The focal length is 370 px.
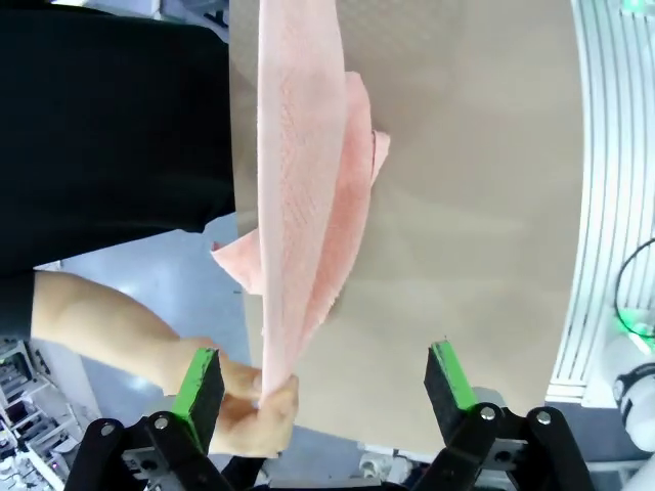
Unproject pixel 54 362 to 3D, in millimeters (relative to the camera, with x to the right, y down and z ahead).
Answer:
(-2966, 1215, 3157)

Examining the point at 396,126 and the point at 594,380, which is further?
the point at 594,380

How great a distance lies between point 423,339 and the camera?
2.000ft

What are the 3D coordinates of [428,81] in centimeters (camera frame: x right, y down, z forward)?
(15.3, -25.5, 50.4)

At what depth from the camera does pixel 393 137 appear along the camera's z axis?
54.7cm

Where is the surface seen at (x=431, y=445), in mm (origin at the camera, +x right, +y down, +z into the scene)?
(211, 390, 657)

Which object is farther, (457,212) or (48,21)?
(457,212)

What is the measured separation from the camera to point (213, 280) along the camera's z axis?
1.935 meters

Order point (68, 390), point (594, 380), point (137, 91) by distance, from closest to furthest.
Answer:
point (137, 91), point (594, 380), point (68, 390)

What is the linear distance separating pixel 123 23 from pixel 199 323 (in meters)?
1.864

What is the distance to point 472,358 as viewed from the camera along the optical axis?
0.583m

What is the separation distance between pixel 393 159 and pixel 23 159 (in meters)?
0.527

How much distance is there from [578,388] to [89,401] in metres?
3.956

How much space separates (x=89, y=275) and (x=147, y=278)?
0.764 m

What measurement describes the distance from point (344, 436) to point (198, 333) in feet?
5.208

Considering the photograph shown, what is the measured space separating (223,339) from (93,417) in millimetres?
2476

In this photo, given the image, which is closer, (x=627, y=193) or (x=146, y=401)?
(x=627, y=193)

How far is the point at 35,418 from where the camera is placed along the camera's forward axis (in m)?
3.550

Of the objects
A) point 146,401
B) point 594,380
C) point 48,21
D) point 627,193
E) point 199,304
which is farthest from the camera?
point 146,401

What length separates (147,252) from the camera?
2099 millimetres

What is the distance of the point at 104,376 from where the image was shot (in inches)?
108.13

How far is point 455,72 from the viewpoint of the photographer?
48.4 cm

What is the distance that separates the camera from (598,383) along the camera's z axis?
2.010 ft
